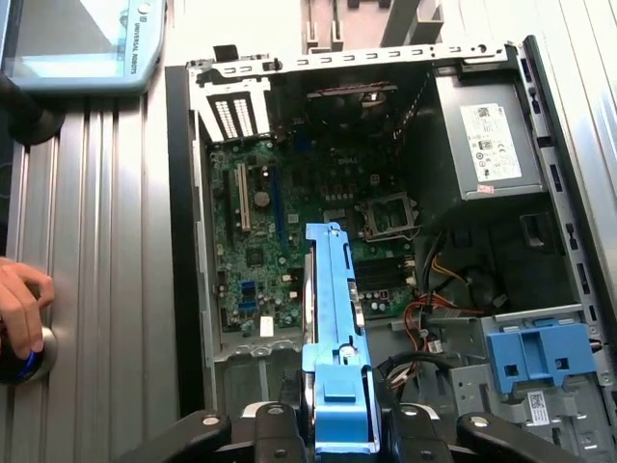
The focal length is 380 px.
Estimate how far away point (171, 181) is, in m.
0.33
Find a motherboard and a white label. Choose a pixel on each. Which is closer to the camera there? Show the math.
Motherboard: at (271, 188), depth ≈ 49.2 cm
White label: at (496, 161), depth ≈ 35.6 cm
Comparison: 35.6 < 49.2
Answer: white label
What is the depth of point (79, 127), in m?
0.53
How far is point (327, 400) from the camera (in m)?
0.12
